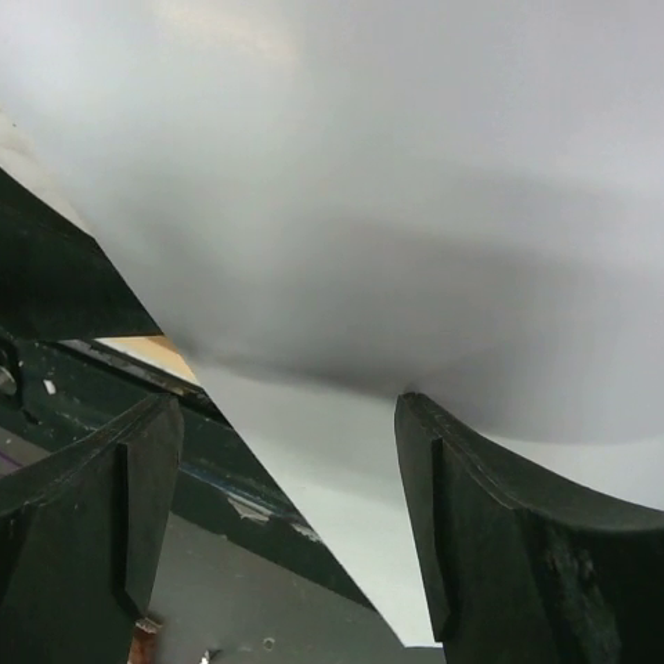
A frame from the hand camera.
- What side-to-side motion aligns the claw with the paper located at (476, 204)? No need to be exact. Spell it out.
- Right by forty-one millimetres
- How far in the gripper's pointing direction does the paper lie beyond the fingertips? No need to be exact. Spell it out.
- Thirteen millimetres
